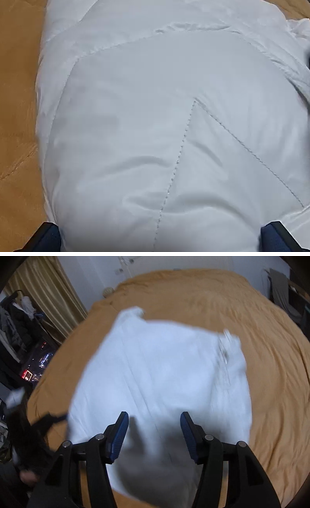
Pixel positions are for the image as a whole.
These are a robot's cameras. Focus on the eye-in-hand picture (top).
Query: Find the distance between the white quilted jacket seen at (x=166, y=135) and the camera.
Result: I'd say 125 mm.
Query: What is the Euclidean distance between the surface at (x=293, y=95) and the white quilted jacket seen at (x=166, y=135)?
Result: Roughly 118 mm.
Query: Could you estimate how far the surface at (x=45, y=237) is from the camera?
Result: 92 mm from the camera.
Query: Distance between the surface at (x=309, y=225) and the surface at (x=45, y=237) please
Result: That's roughly 158 mm.
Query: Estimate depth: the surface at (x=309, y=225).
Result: Roughly 127 mm from the viewpoint.
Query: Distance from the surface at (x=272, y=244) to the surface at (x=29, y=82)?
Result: 323 mm or so.
